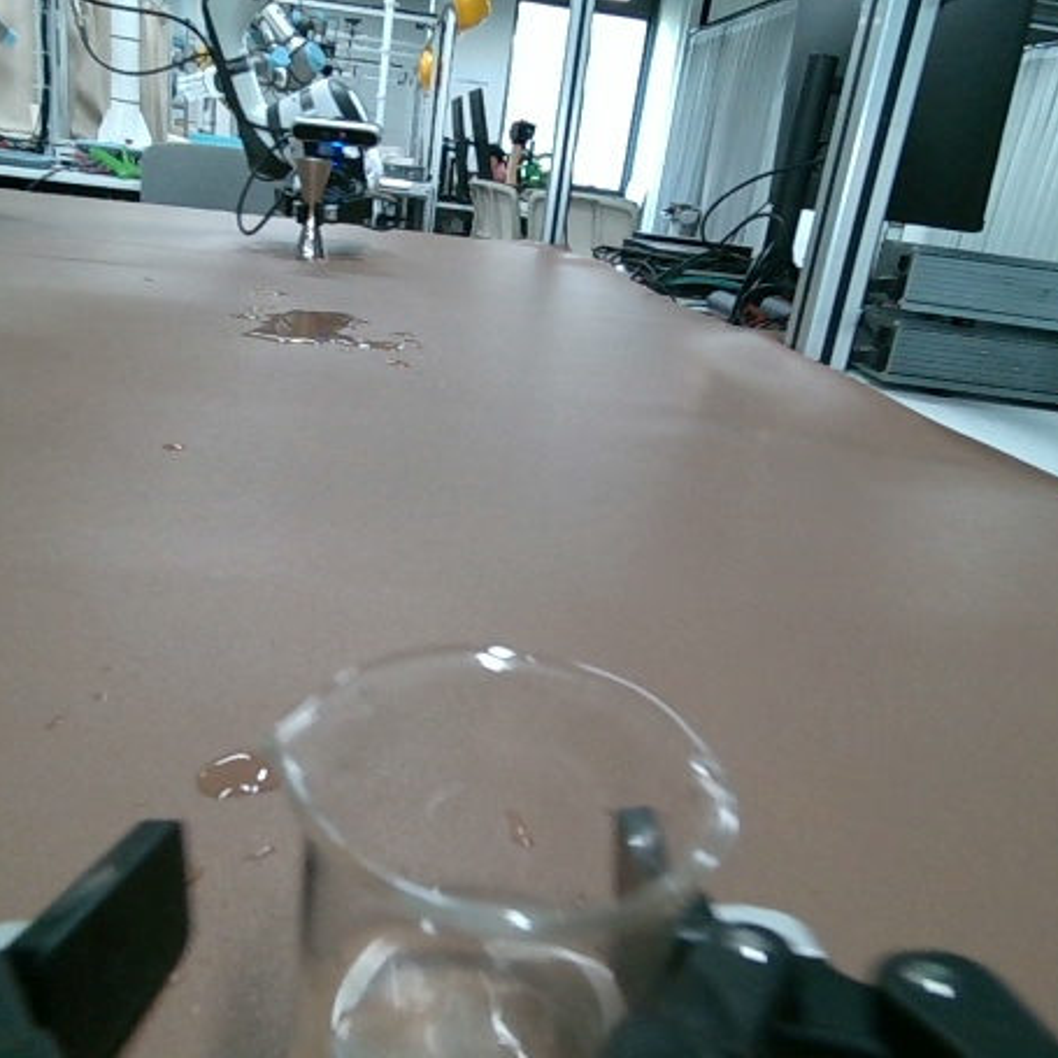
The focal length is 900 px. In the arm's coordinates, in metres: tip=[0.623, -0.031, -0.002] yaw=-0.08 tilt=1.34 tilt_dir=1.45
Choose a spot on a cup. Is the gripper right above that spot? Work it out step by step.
Cup: pixel (494, 840)
Spot straight below the gripper: (402, 862)
Error right in the image: about 0.018 m
Error up in the image: about 0.006 m
Image right, in the arm's axes = (cos(yaw), sin(yaw)) = (cos(-0.08), sin(-0.08)) = (0.997, -0.080)
Image up, in the arm's axes = (-sin(yaw), cos(yaw)) = (0.080, 0.997)
Move = error right * image right + error up * image up = 0.018 * (0.997, -0.080) + 0.006 * (0.080, 0.997) = (0.018, 0.005) m
Goal = tip + move = (0.623, -0.031) + (0.018, 0.005) = (0.641, -0.026) m
Distance to move = sqrt(0.018^2 + 0.005^2) = 0.019 m
Lined up (within 0.02 m)? 0.019 < 0.02, so yes
